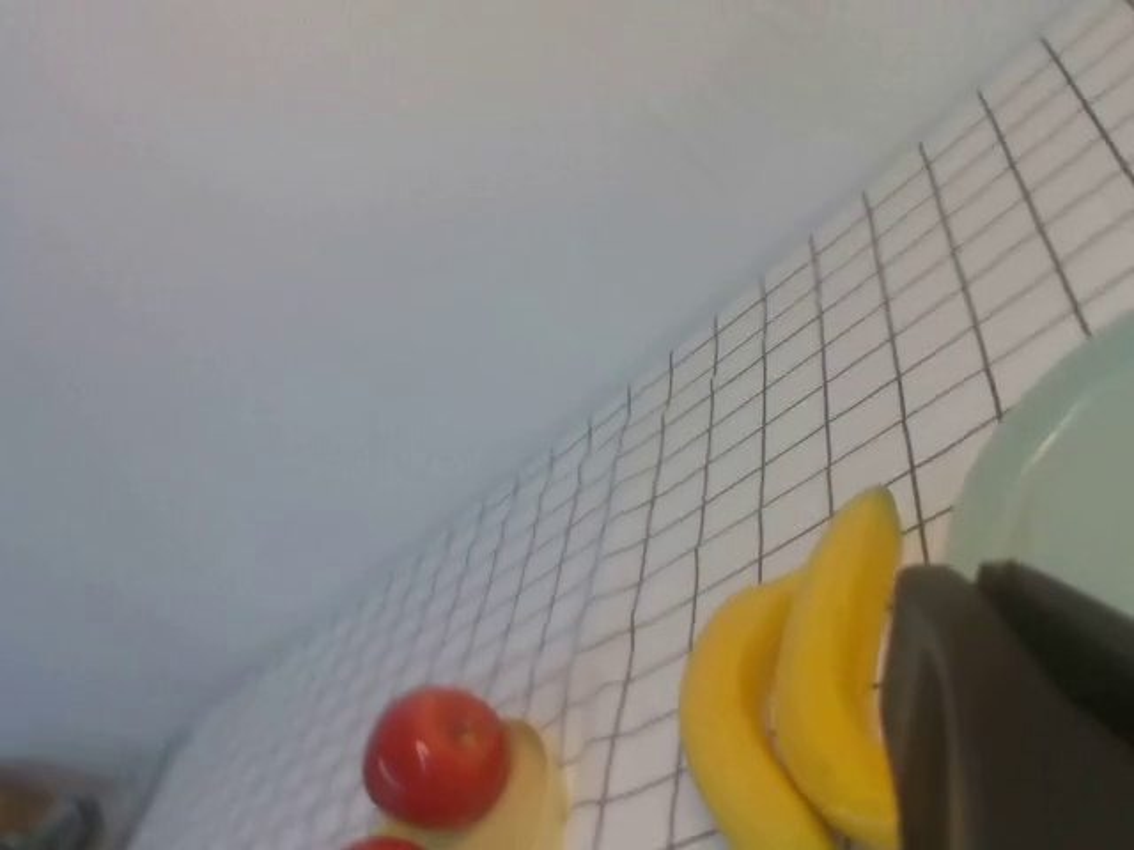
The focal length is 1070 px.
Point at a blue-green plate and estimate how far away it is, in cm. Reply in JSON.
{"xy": [1046, 503], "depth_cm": 46.1}
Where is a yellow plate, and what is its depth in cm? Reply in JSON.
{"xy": [525, 819], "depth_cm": 57.5}
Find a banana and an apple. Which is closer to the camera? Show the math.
Banana: pixel (753, 801), depth ≈ 42.5 cm
Apple: pixel (434, 762), depth ≈ 57.6 cm
Comparison: 42.5 < 57.6
Closer: banana
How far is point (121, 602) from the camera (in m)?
1.072
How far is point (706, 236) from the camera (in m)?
0.816
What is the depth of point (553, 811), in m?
0.577
